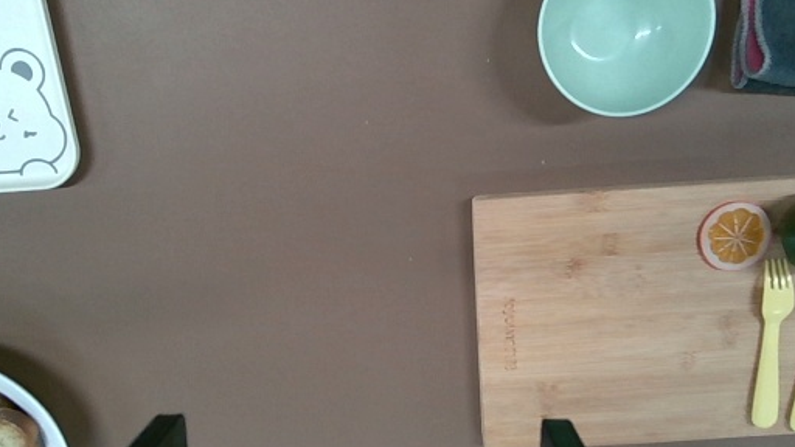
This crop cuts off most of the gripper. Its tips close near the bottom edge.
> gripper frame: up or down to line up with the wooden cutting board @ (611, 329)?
The gripper should go down.
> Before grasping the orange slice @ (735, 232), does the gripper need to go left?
No.
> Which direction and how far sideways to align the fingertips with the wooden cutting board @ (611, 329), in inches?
7.3in to the right, more or less.
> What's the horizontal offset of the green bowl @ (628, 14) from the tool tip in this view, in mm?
Approximately 176mm to the right.
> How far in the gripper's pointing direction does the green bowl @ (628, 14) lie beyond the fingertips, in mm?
301mm forward.
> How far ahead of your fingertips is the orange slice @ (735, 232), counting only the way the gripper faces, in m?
Approx. 0.319m.
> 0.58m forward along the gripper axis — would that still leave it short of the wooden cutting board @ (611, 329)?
No.
